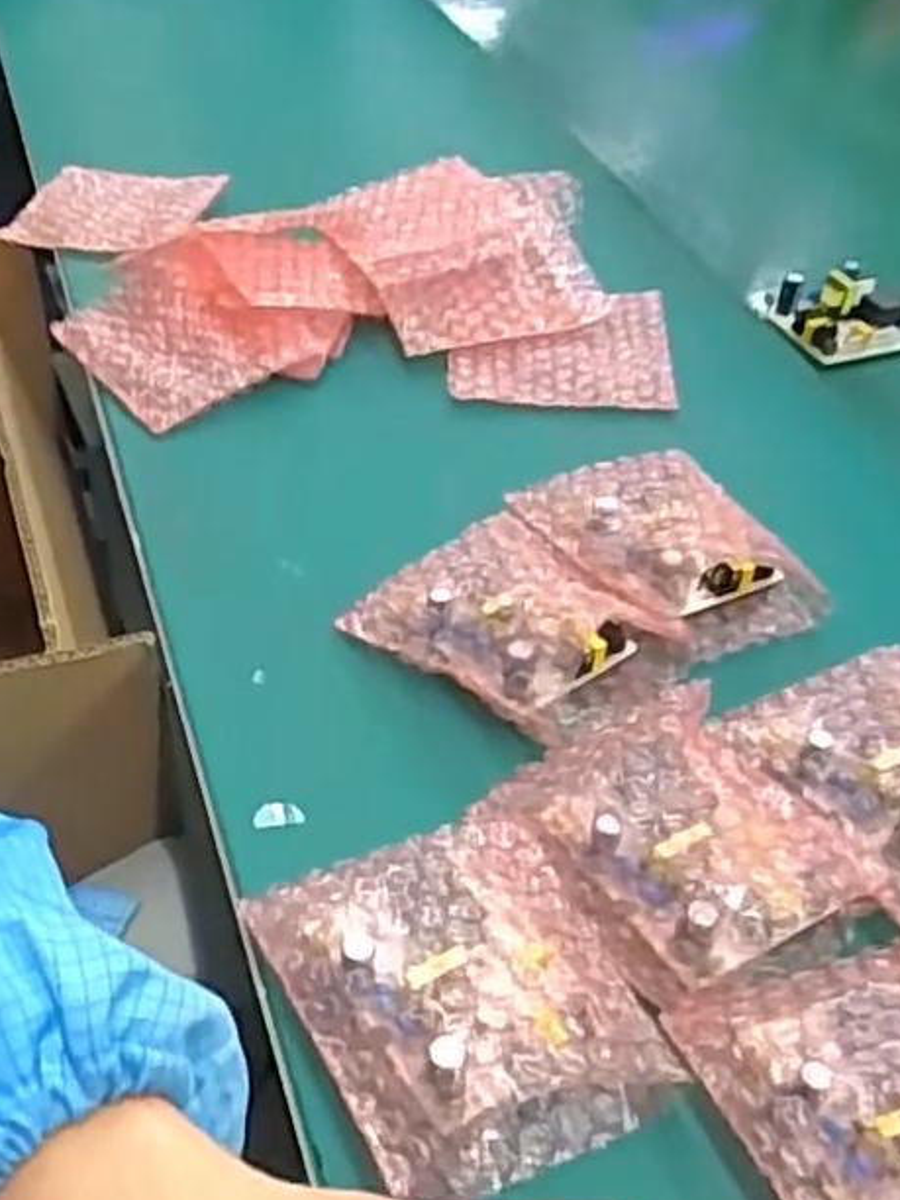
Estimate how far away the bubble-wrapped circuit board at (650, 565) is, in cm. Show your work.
Opposite edges: (504, 501), (828, 606)
Real size ~ 14.0 cm
Apparent size = sqrt((828 - 504)**2 + (606 - 501)**2) = 341 px
Focal length ~ 1200 px
Depth = focal length * real size / apparent size = 1200 * 14.0 / 341 = 49.3 cm
